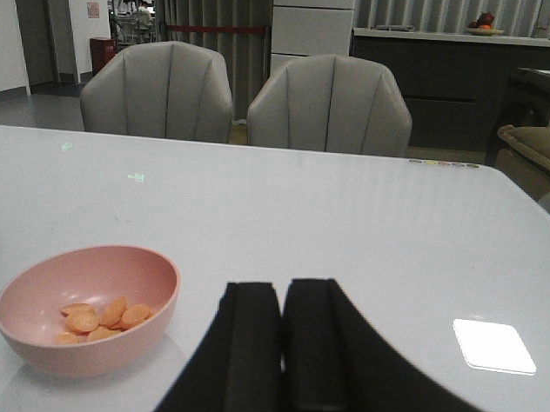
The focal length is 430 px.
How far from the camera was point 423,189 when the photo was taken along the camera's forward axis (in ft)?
2.391

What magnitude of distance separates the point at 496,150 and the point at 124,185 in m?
1.374

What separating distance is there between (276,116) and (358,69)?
0.283 meters

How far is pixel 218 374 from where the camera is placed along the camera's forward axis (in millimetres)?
76

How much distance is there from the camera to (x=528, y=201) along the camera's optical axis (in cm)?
70.3

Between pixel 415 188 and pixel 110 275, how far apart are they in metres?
0.524

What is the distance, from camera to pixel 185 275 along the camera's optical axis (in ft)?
1.520

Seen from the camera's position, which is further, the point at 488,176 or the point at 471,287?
the point at 488,176

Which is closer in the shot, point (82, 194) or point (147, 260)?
point (147, 260)

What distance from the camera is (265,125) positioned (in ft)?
4.053

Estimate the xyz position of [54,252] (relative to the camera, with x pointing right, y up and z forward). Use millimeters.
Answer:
(-251, -53, 491)

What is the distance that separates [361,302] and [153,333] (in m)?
0.210

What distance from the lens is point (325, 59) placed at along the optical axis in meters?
1.292

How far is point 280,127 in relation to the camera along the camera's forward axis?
126.7 centimetres

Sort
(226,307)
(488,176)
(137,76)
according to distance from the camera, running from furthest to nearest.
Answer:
1. (137,76)
2. (488,176)
3. (226,307)

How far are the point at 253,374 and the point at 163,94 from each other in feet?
4.595

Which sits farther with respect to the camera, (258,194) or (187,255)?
(258,194)

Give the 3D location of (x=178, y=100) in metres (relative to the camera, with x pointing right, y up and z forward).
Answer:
(-0.307, 0.338, 1.362)

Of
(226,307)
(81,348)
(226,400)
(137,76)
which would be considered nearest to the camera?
(226,400)

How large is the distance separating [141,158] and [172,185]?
0.151 m

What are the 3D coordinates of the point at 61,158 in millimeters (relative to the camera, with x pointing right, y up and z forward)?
(-389, 87, 781)

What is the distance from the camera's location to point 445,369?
0.359 m

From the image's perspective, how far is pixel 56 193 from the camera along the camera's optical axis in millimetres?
640
